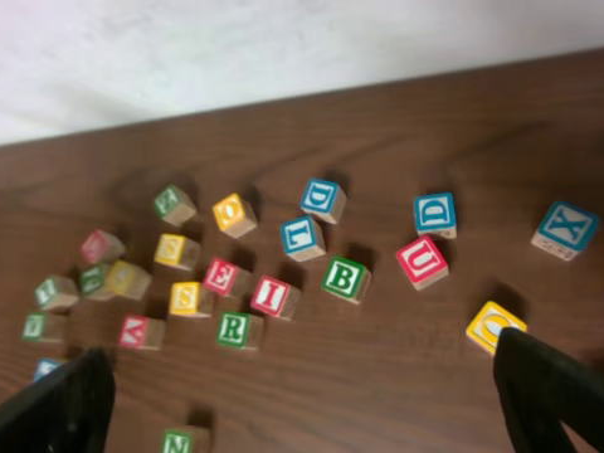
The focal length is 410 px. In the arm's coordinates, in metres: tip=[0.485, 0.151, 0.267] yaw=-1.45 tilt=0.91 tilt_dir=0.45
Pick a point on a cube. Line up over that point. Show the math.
Cube: pixel (492, 320)
Going straight down, the gripper lands at: (420, 397)
Gap right in the image ≈ 0.059 m
Gap up in the image ≈ 0.050 m
Image right, in the arm's axes = (cos(yaw), sin(yaw)) = (cos(-1.45), sin(-1.45)) = (0.121, -0.993)
Image up, in the arm's axes = (-sin(yaw), cos(yaw)) = (0.993, 0.121)
Move = gap right * image right + gap up * image up = 0.059 * (0.121, -0.993) + 0.050 * (0.993, 0.121) = (0.057, -0.053) m
Target = tip + move = (0.485, 0.151) + (0.057, -0.053) = (0.542, 0.098) m
Distance to move = sqrt(0.057^2 + (-0.053)^2) = 0.078 m
Lined up already (within 0.02 m)? 0.078 >= 0.02, so no
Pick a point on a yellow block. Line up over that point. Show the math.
Yellow block: pixel (171, 240)
Going straight down, the gripper lands at: (420, 397)
Gap right in the image ≈ -0.228 m
Gap up in the image ≈ 0.150 m
Image right, in the arm's axes = (cos(yaw), sin(yaw)) = (cos(-1.45), sin(-1.45)) = (0.121, -0.993)
Image up, in the arm's axes = (-sin(yaw), cos(yaw)) = (0.993, 0.121)
Move = gap right * image right + gap up * image up = -0.228 * (0.121, -0.993) + 0.150 * (0.993, 0.121) = (0.121, 0.245) m
Target = tip + move = (0.485, 0.151) + (0.121, 0.245) = (0.606, 0.396) m
Distance to move = sqrt(0.121^2 + 0.245^2) = 0.273 m
Lined up already (within 0.02 m)? 0.273 >= 0.02, so no
